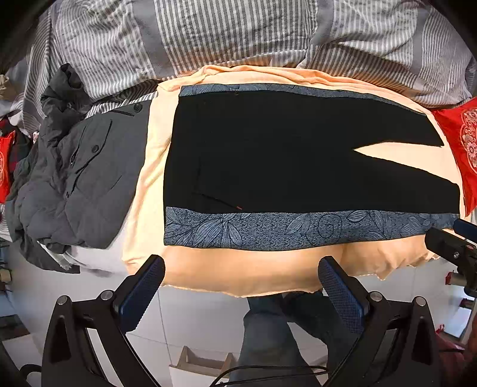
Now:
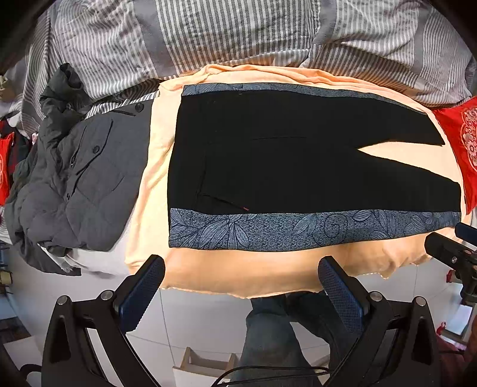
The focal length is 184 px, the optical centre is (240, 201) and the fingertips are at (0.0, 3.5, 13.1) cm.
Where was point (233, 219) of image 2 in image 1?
[227, 218]
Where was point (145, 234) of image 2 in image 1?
[141, 232]
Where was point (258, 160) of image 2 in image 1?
[252, 159]
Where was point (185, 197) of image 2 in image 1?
[180, 196]
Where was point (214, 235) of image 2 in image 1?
[208, 234]
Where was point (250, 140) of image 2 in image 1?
[245, 140]
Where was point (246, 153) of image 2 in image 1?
[241, 153]
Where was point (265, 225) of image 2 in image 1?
[258, 225]
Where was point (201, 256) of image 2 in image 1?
[195, 254]
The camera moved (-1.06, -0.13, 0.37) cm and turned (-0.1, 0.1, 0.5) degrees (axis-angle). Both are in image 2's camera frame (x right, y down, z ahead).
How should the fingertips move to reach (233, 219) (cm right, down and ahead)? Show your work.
In image 1: (227, 218)
Lens distortion: small
Without the rotation = (227, 218) rotated by (0.1, -0.1, -0.5) degrees = (227, 218)
Disparity in x = 227 - 233 = -6 px, too small to triangulate
Estimated depth ≈ 29.5 cm
Right of the camera ≈ -1.0 cm
Down from the camera ≈ 3.0 cm
From the fingertips = (right, down, depth) - fingertips = (-1.0, 3.0, 29.5) - (0.0, 3.5, 13.1) = (-1.0, -0.5, 16.4) cm
Between the fingers? no
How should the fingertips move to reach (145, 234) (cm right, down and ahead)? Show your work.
In image 1: (141, 232)
Lens distortion: too large to triangulate
Estimated depth ≈ 31.5 cm
Right of the camera ≈ -18.1 cm
Down from the camera ≈ 6.4 cm
From the fingertips = (right, down, depth) - fingertips = (-18.1, 6.4, 31.5) - (0.0, 3.5, 13.1) = (-18.1, 2.9, 18.4) cm
Between the fingers? no
